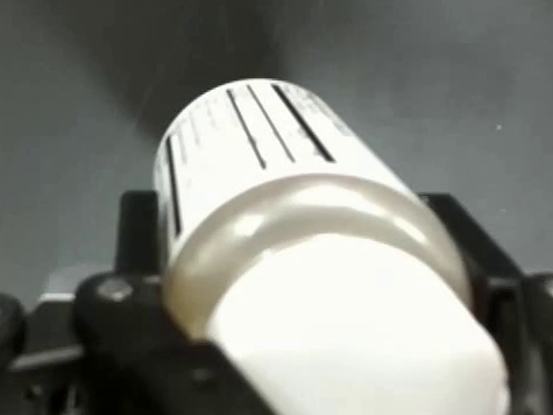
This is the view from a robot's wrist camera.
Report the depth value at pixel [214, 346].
The depth is 10.4 cm.

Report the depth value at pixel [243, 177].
The depth is 14.7 cm.

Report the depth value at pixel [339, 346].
The depth is 12.4 cm.

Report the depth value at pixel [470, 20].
The depth is 25.8 cm.

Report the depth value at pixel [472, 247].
The depth is 15.1 cm.

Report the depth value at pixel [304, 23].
The depth is 25.1 cm.

